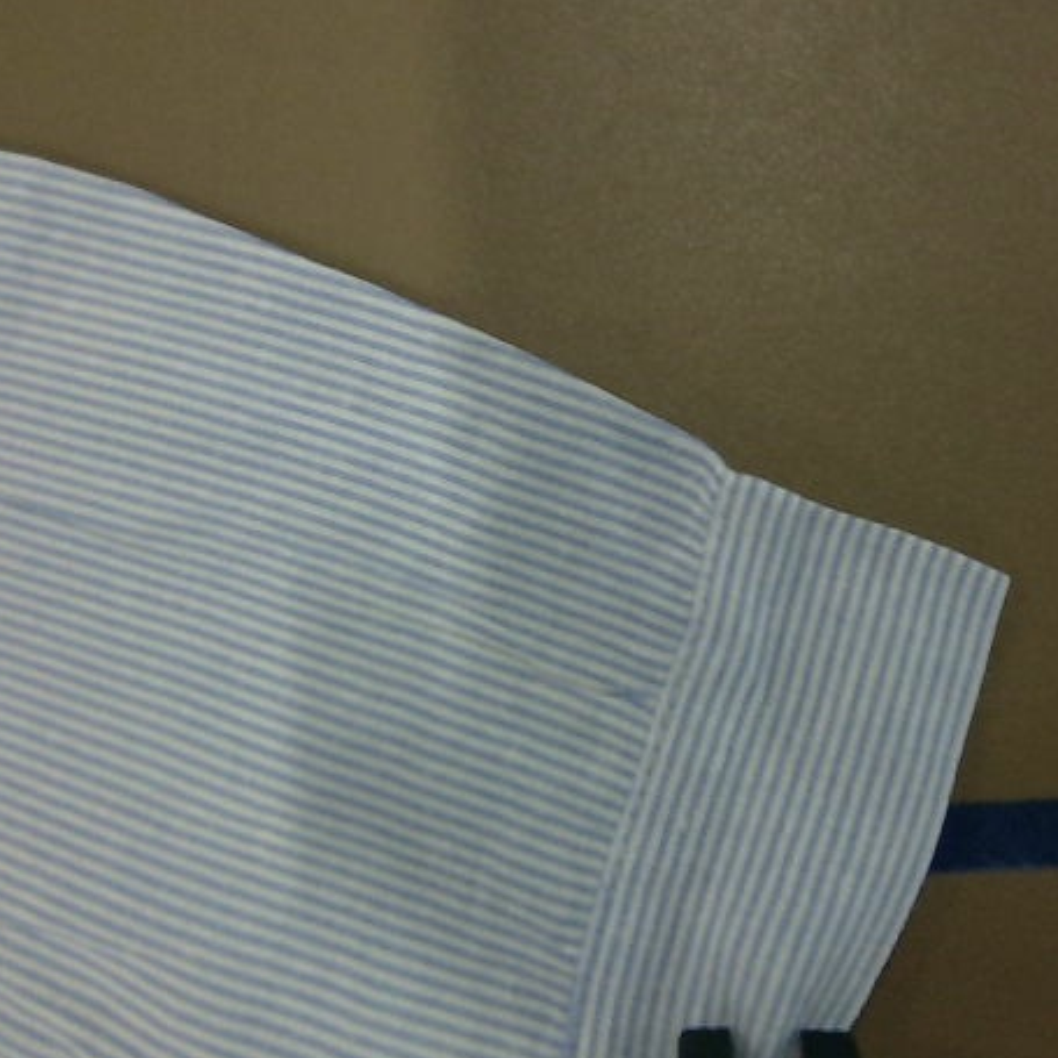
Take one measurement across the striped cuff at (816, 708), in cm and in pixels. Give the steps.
Actual size ~ 7.4 cm
Opposite edges: (721, 1025), (872, 524)
Apparent size = sqrt((872 - 721)**2 + (1025 - 524)**2) = 523 px
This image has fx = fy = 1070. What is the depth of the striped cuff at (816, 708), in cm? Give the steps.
Distance from the camera = focal length * actual size / apparent size = 1070 * 7.4 / 523 = 15.1 cm
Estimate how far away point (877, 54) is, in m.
0.165
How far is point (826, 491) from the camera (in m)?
0.161
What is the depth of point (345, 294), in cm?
16.9
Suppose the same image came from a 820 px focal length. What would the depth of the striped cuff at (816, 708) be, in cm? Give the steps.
Distance from the camera = focal length * actual size / apparent size = 820 * 7.4 / 523 = 11.6 cm
